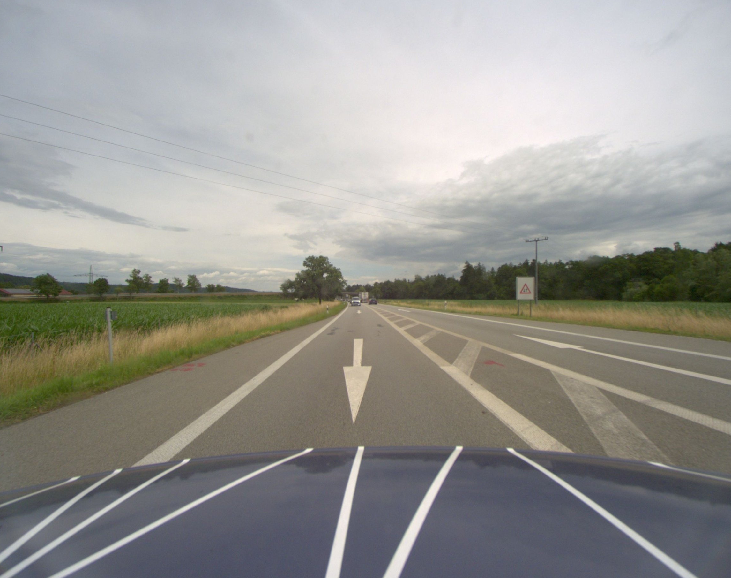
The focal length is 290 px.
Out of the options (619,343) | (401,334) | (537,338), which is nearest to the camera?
(619,343)

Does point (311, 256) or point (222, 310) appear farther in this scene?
point (311, 256)

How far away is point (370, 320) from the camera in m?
20.7

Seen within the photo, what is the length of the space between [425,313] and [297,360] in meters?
18.4

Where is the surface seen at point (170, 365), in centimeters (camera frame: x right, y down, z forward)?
(-498, 194, 724)

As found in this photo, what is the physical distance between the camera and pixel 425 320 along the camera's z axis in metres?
18.3

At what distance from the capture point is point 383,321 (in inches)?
747

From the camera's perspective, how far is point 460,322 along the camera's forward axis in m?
16.7

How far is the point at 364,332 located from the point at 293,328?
4.41 meters

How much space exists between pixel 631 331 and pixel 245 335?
52.4 feet

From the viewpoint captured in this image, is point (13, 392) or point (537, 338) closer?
point (13, 392)

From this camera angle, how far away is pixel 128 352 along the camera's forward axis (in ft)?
32.2

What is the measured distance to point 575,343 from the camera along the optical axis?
29.1ft

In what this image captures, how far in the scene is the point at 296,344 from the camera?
10692mm

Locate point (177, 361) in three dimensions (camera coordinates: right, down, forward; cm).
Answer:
(-515, 197, 778)

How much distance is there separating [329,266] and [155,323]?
4810cm

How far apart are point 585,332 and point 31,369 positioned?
1670 cm

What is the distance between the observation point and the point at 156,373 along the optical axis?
21.4ft

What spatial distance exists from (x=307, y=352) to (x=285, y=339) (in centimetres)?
346

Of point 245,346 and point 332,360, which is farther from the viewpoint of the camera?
point 245,346

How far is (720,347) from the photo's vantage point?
7599 millimetres

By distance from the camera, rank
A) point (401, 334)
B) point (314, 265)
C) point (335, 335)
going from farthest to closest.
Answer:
point (314, 265), point (335, 335), point (401, 334)

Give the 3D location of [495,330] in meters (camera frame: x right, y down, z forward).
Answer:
(5.52, 1.77, 12.44)
